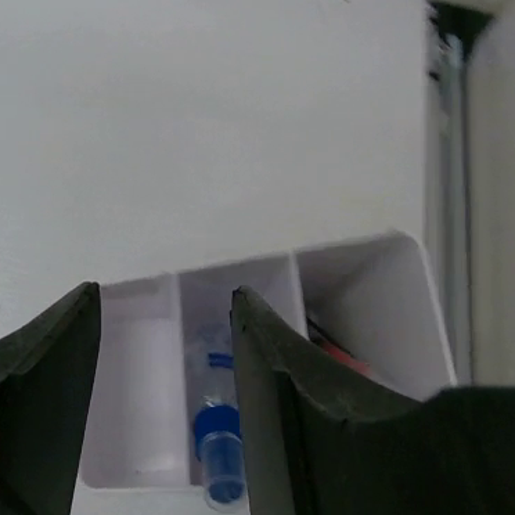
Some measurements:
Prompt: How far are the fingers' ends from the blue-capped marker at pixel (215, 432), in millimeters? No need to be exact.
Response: 96

